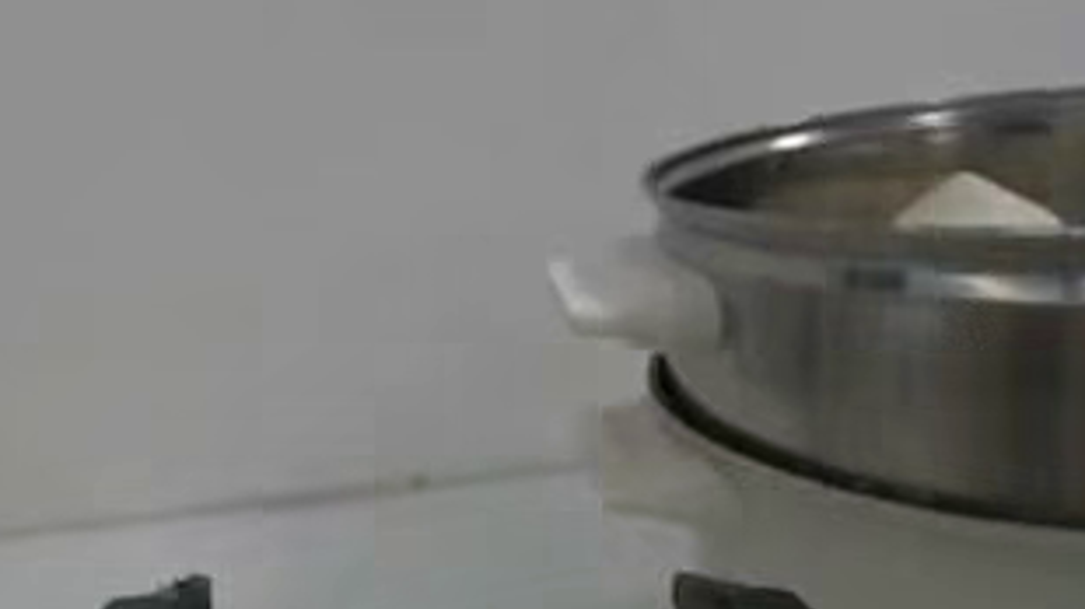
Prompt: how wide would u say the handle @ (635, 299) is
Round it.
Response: about 5cm

